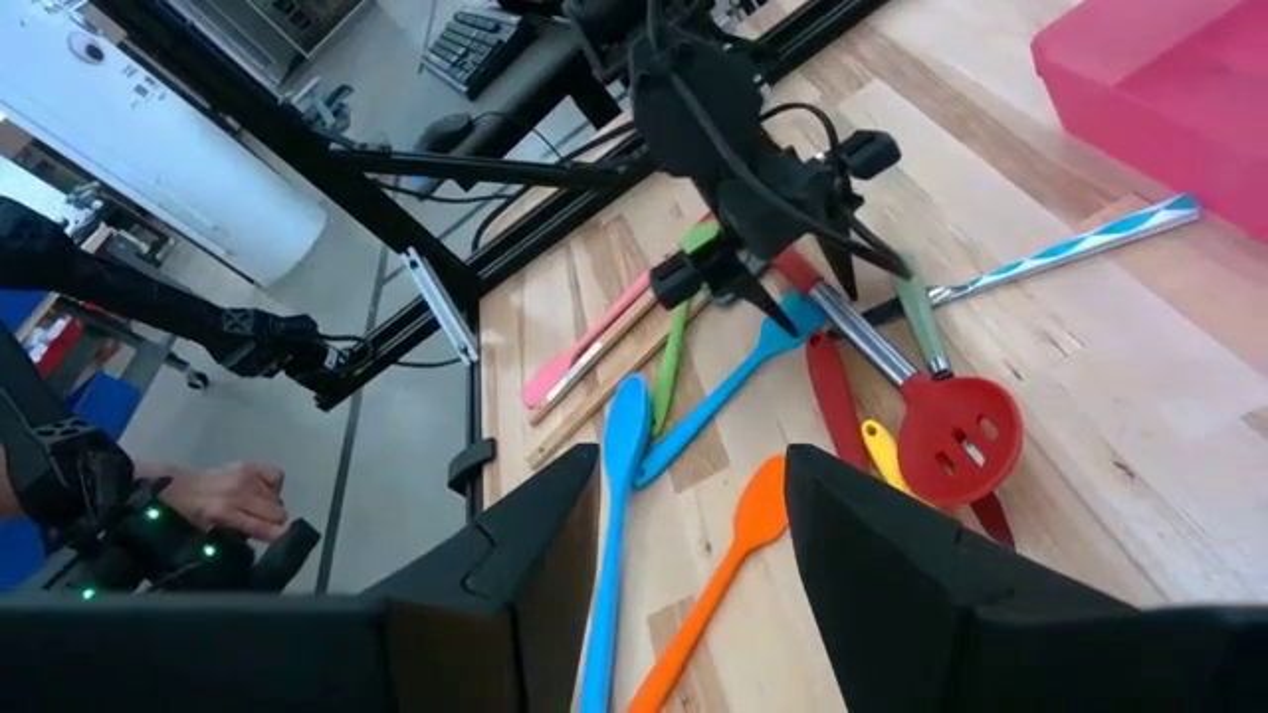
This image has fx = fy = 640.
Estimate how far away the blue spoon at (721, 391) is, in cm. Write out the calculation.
Real size ≈ 18.7 cm
Endpoints: (634, 479), (810, 303)
Size in pixels = √((810 - 634)² + (479 - 303)²) = 249 px
Distance = focal length · real size / size in pixels = 640 · 18.7 / 249 = 48.1 cm
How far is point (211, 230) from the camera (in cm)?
395.0
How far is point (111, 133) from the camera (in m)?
3.488
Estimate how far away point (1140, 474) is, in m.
0.308
